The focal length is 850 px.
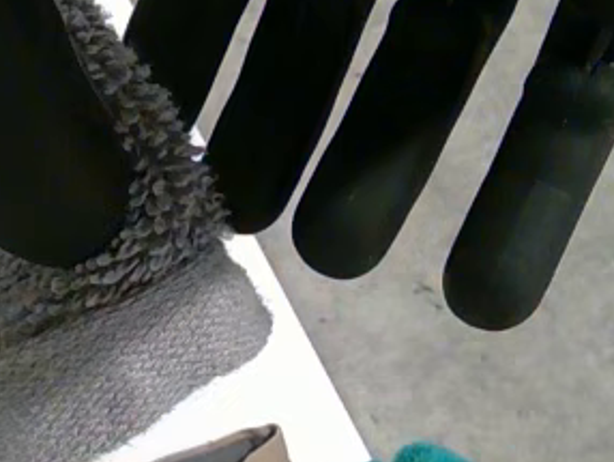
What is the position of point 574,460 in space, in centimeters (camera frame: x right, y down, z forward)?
(20.7, 17.9, 66.3)

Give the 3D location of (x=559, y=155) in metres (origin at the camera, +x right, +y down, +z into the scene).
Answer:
(0.035, -0.010, 0.124)

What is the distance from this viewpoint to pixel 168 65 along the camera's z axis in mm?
135

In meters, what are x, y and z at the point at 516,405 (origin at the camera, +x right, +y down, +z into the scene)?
(0.163, 0.137, 0.670)

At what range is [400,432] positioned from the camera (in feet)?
2.284

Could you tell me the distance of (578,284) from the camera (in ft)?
2.133

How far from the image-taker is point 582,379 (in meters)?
0.656

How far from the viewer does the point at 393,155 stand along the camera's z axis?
0.135m

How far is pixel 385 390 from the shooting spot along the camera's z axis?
0.699 m

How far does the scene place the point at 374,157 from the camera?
5.29 inches

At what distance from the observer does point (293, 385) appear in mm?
632

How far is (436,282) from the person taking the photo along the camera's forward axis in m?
0.679
